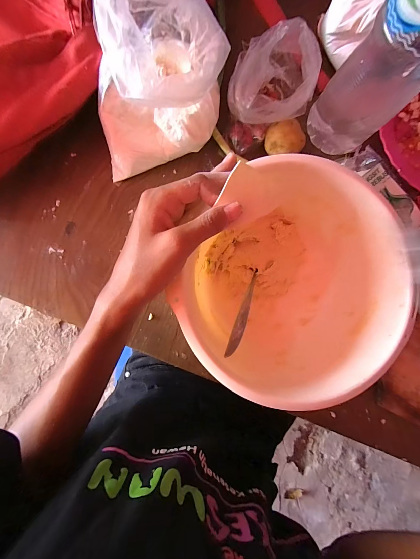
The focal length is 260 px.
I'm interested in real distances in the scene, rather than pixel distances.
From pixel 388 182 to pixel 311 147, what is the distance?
111 millimetres

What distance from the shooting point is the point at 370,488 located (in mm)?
1154

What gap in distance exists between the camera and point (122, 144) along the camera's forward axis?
1.041 feet

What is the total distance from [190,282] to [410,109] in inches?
16.76

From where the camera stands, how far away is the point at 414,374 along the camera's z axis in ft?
1.159

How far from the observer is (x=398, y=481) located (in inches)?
46.41

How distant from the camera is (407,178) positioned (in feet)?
1.180

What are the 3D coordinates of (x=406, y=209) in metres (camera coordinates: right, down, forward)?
(0.252, -0.090, 0.338)

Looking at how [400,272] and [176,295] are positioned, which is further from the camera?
[400,272]

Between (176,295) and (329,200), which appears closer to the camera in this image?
(176,295)

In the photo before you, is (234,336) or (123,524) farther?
(234,336)

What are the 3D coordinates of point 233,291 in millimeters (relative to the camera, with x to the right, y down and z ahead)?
(30, 16, 344)

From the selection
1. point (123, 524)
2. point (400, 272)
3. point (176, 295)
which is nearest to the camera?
point (123, 524)

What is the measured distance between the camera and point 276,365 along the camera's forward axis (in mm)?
305

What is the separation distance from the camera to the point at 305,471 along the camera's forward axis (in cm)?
111.2

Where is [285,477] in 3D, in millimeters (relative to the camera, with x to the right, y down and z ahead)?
(312, 825, 1094)

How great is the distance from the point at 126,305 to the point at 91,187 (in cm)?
20.7

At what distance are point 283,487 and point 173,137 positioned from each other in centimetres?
133.4

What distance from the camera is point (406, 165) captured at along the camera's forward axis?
375 millimetres

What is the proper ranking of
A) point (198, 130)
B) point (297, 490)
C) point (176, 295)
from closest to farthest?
1. point (176, 295)
2. point (198, 130)
3. point (297, 490)

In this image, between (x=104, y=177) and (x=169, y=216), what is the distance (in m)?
0.184

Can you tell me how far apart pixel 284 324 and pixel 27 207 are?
35.8 cm

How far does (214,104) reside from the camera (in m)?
0.301
